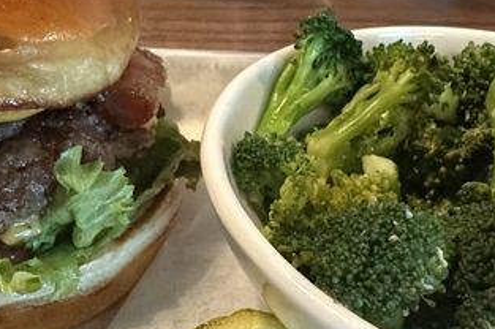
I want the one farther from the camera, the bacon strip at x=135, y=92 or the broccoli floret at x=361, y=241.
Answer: the bacon strip
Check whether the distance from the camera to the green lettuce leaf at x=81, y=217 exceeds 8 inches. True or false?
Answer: true
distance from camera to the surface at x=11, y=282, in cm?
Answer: 39.3 centimetres
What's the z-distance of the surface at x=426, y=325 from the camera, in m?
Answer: 0.370 metres
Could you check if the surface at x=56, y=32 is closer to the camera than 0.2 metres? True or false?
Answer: false
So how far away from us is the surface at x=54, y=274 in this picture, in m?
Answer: 0.404 metres
